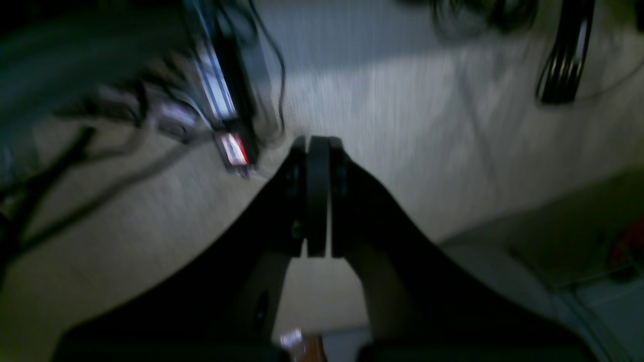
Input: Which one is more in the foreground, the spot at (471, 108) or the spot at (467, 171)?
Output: the spot at (471, 108)
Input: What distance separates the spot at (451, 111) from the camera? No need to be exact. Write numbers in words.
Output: twenty-six centimetres
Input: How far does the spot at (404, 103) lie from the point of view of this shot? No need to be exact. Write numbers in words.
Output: twenty-five centimetres
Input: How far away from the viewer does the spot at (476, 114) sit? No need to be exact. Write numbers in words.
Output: twenty-seven centimetres
